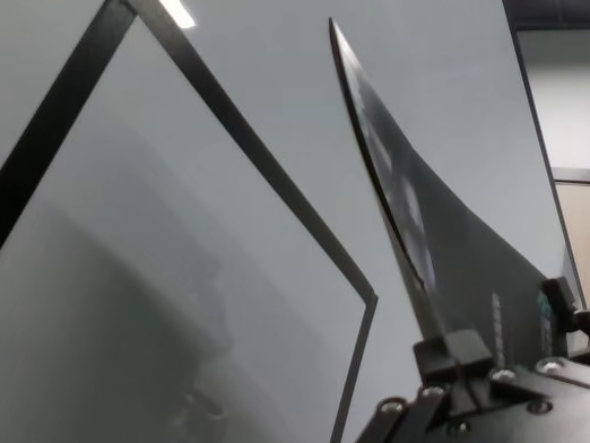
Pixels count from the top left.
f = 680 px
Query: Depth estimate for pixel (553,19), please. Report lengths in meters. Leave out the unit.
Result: 2.356
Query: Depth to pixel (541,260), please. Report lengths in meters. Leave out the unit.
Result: 1.042
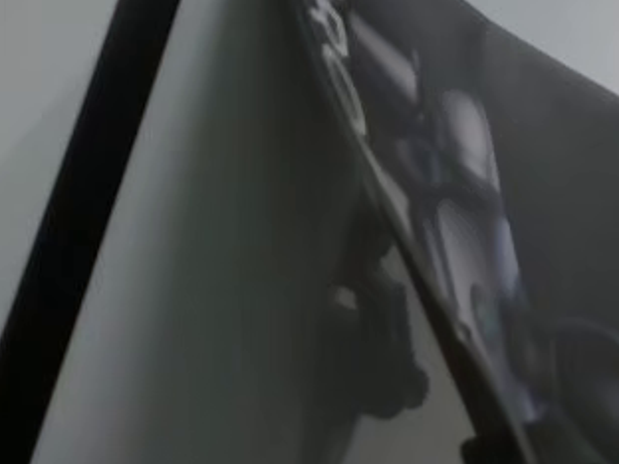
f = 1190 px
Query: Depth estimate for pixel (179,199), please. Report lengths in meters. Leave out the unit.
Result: 0.235
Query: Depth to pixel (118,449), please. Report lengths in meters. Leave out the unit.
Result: 0.221
